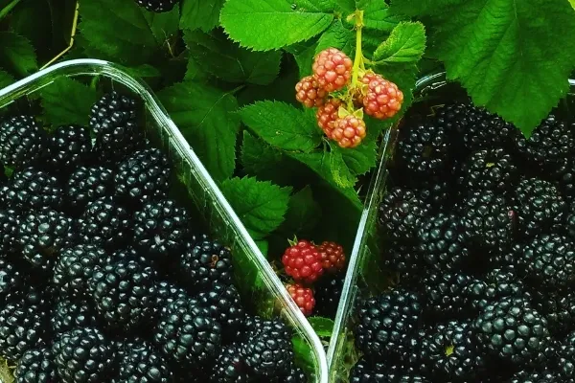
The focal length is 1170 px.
the single red berry at (x=381, y=97) width, estimated ... 17 mm
the cluster of red berries at (x=359, y=94) width, estimated ... 33 mm
the unripe red blackberry at (x=333, y=69) width, estimated ... 15 mm
the blackberry at (x=513, y=331) width, estimated ... 25 mm
